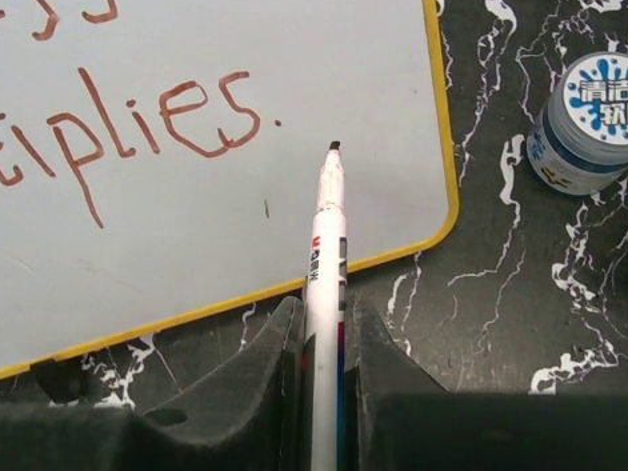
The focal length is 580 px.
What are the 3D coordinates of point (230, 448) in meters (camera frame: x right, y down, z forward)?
(-0.006, 0.016, 0.043)

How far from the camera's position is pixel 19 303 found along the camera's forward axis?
12.38 inches

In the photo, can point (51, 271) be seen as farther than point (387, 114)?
Yes

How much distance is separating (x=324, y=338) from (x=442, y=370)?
233 millimetres

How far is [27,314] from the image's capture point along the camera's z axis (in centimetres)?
31.9

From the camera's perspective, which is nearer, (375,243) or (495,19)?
(375,243)

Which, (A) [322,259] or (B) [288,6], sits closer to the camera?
(A) [322,259]

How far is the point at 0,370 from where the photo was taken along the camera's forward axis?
0.34m

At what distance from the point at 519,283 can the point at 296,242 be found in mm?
145

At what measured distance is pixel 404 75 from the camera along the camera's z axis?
27.7 centimetres

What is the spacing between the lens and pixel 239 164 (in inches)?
11.42

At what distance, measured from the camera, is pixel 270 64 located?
26.5 centimetres

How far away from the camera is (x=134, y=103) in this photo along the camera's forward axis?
266 mm

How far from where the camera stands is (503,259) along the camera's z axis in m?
0.36

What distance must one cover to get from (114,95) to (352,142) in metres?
0.11

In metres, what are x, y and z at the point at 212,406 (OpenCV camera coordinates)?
(-0.014, 0.023, 0.080)

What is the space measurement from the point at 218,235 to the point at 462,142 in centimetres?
18.1
